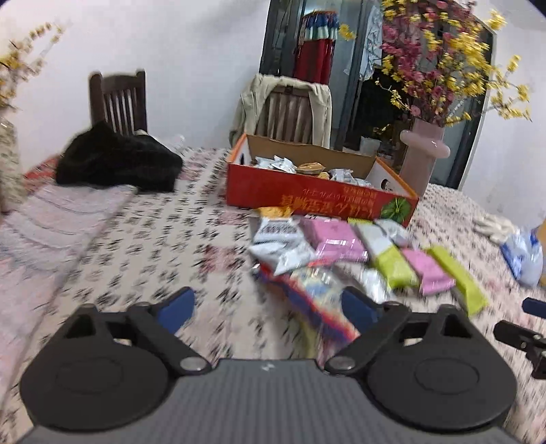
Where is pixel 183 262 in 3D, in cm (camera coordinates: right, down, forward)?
(-9.9, 4.1, 28.0)

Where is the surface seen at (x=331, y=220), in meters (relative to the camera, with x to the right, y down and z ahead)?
(0.102, -0.011, 0.411)

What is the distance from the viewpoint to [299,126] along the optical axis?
1.326m

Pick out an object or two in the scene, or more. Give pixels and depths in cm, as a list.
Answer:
- counter (136, 246): 28.8 cm
- red-edged snack packet (317, 301): 20.8 cm

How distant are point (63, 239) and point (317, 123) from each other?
1.295 metres

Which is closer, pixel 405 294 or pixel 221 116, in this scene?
pixel 405 294

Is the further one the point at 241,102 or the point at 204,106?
the point at 204,106

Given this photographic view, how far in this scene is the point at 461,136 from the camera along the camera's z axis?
1997mm

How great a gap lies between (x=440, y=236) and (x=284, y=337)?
40.2 cm

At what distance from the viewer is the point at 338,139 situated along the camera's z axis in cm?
201.7

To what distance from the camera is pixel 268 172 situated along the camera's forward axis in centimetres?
36.9

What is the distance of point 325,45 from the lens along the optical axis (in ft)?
3.795

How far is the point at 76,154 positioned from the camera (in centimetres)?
36.9

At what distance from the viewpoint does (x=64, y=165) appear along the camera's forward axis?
1.126 feet

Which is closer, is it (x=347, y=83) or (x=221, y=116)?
(x=221, y=116)

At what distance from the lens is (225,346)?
200 millimetres

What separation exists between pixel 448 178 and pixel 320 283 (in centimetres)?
284.6

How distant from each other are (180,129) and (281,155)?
141.9 cm
